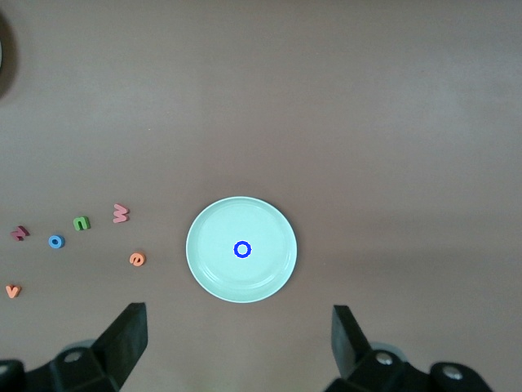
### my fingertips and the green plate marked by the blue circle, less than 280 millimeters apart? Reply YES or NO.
NO.

